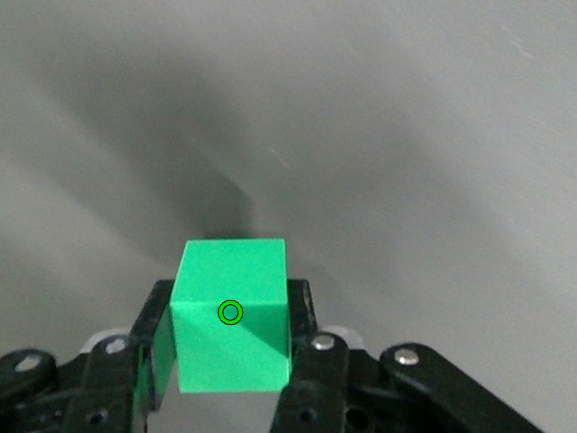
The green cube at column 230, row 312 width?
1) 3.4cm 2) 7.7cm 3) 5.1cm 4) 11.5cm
1
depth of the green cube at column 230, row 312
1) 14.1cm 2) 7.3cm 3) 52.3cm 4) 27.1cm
1
